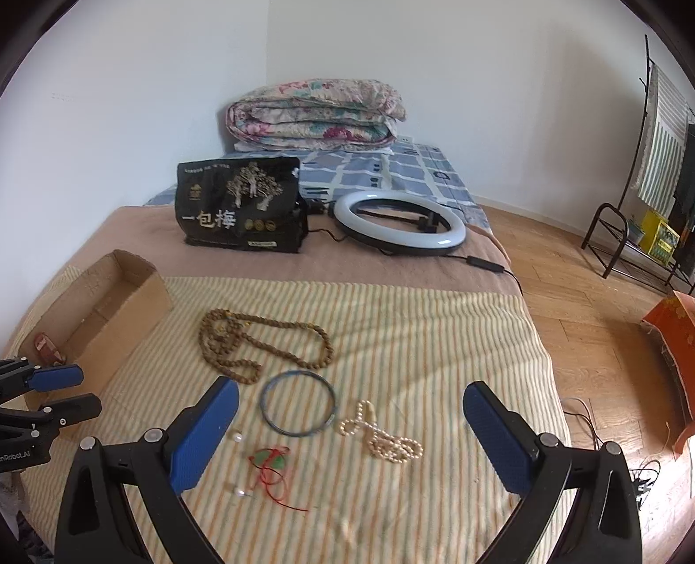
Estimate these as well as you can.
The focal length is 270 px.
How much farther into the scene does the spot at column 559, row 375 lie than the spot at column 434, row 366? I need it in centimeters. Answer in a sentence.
The distance from the camera to the spot at column 559, row 375 minus the distance to the spot at column 434, row 366 comes out to 34.3 cm.
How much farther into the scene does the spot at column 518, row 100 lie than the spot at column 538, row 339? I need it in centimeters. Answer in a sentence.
The distance from the camera to the spot at column 518, row 100 minus the distance to the spot at column 538, row 339 comes out to 77.1 cm.
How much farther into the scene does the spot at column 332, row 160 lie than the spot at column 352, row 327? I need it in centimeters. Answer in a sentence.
The distance from the camera to the spot at column 332, row 160 minus the distance to the spot at column 352, row 327 comes out to 60.5 cm.
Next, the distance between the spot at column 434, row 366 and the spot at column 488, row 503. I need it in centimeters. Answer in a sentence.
The Euclidean distance from the spot at column 434, row 366 to the spot at column 488, row 503 measures 15.7 cm.
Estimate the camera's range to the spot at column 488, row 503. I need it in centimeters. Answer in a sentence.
The spot at column 488, row 503 is at a depth of 15.3 cm.
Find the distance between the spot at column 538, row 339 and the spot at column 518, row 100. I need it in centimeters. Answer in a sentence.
In the real scene, the spot at column 538, row 339 and the spot at column 518, row 100 are separated by 155.0 cm, point to point.
